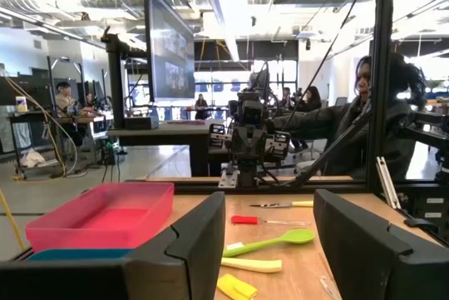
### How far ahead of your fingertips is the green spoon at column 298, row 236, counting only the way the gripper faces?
Something like 335 mm.

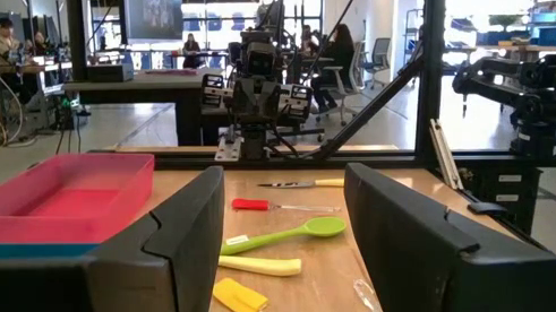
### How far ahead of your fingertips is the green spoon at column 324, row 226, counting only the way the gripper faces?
Something like 335 mm.

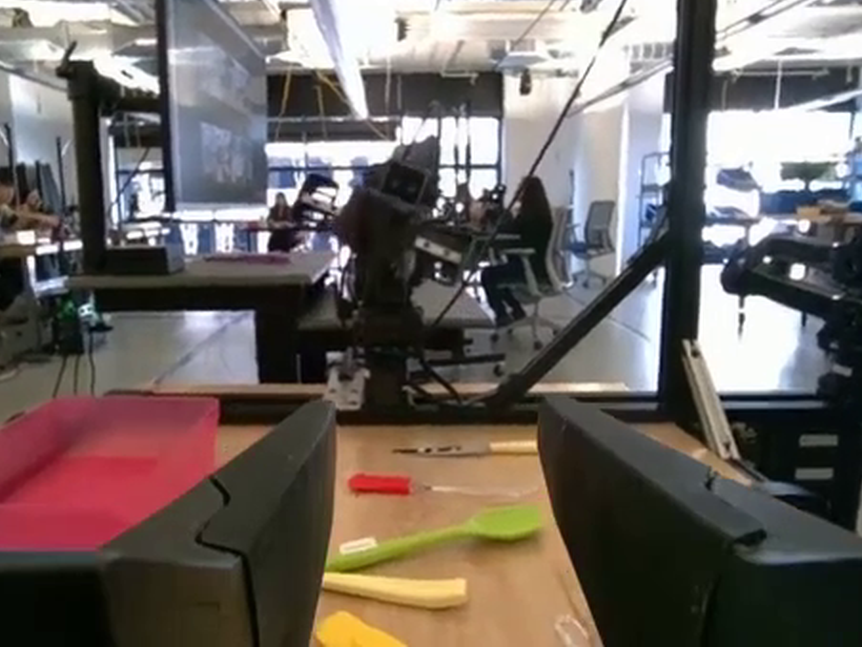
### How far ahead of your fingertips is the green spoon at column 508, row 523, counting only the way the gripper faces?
Something like 327 mm.

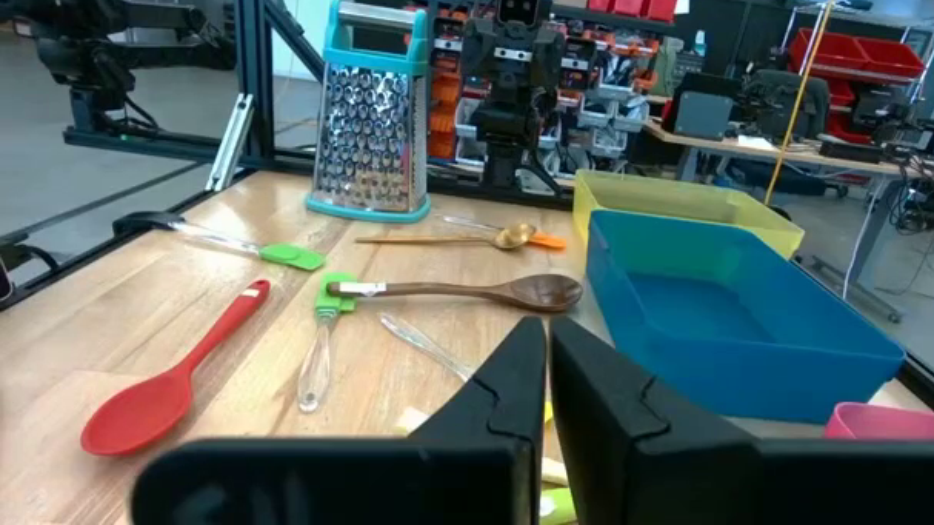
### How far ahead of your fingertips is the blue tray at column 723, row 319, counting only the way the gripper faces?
Something like 346 mm.

